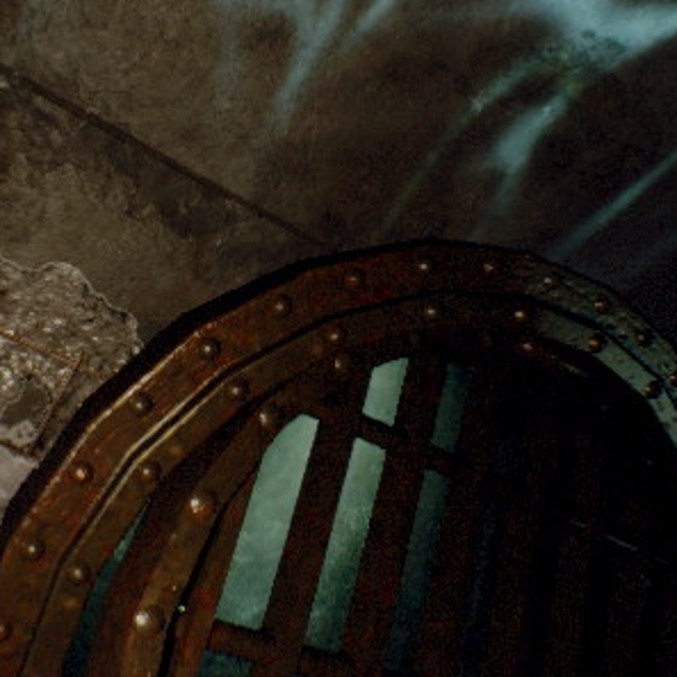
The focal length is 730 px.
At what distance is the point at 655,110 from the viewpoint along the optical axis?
229 centimetres

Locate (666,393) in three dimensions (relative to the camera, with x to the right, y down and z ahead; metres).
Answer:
(1.23, 0.18, 2.95)

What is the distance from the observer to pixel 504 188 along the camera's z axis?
2.44m

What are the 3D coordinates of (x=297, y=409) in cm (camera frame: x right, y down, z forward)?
(-13, 20, 224)

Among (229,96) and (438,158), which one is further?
(438,158)

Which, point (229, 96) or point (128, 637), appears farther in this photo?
point (229, 96)

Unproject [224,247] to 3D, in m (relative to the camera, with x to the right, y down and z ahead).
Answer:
(-0.37, -0.30, 2.29)

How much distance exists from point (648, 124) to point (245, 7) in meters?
1.31

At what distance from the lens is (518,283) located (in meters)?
2.61

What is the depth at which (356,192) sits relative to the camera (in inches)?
91.9

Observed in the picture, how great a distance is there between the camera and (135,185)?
6.94 feet

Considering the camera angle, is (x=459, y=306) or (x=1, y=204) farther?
(x=459, y=306)

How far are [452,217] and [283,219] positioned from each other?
1.90 feet

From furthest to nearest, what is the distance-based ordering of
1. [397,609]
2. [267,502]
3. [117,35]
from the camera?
[267,502], [397,609], [117,35]

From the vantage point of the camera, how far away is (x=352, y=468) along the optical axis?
5931mm

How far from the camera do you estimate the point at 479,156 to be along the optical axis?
7.70 feet

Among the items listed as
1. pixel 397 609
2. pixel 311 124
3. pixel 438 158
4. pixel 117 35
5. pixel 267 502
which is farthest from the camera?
pixel 267 502

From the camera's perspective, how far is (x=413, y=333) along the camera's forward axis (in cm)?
252

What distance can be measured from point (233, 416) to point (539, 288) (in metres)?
1.17

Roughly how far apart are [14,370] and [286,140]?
43.1 inches

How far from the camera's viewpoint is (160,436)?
2.14m

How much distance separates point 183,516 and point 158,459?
0.22 m

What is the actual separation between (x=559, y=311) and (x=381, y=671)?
4.40ft
